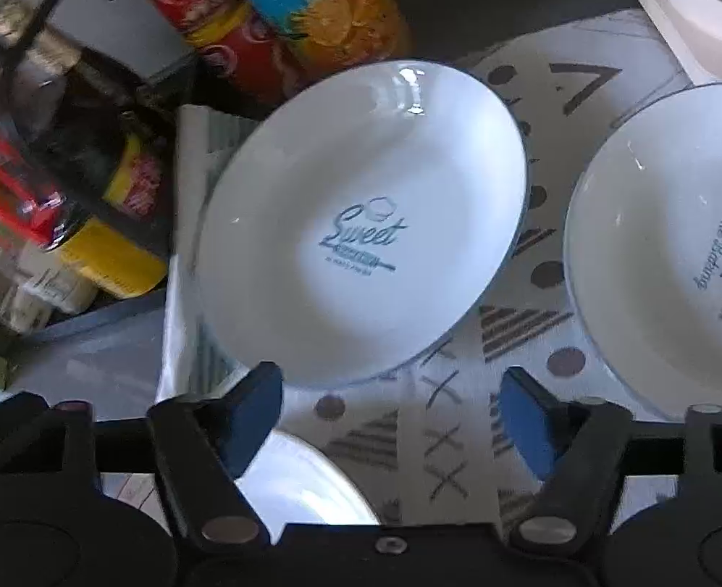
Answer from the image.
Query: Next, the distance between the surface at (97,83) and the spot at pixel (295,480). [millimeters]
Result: 284 millimeters
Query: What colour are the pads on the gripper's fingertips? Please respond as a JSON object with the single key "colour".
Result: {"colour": "blue"}
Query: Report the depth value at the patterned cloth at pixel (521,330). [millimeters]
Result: 245 millimeters
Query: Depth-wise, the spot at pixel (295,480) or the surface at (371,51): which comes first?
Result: the spot at pixel (295,480)
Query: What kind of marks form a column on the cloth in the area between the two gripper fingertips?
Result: The column is made up of X-shaped crosses.
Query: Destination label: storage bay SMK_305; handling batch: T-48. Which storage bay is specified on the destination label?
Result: The specified storage bay is SMK_305.
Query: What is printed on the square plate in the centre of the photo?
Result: The plate is rounded, not square; it reads "Sweet".
